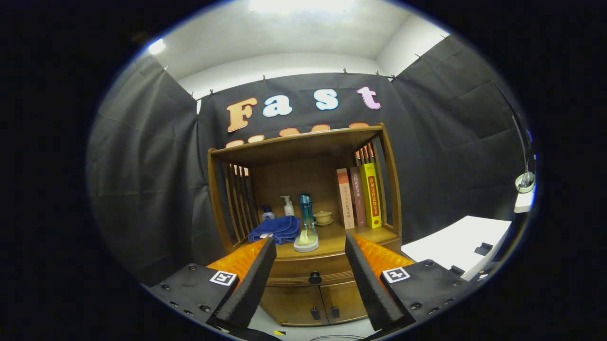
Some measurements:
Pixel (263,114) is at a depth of 46.7 inches.
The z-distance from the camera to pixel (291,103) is 47.6 inches.
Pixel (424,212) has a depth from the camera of 41.0 inches.
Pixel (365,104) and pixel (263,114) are 35.8 inches apart.
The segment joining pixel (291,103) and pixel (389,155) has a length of 42.9 inches.
